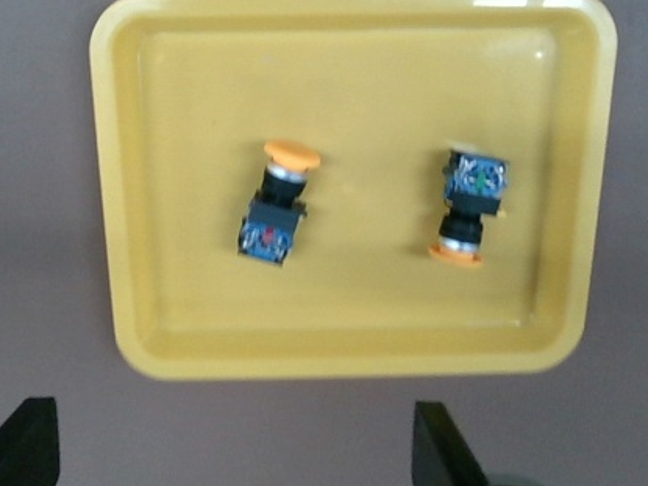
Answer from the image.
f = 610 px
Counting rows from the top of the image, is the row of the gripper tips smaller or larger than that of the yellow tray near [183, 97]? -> The row number is larger for the gripper tips.
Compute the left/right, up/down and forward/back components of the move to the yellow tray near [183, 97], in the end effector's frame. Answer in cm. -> You'd move 5cm to the left, 10cm up and 26cm forward.
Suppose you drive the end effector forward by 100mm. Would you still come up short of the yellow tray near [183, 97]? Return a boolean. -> True
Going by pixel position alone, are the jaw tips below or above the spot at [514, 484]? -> The jaw tips appear above the spot at [514, 484] in the picture.
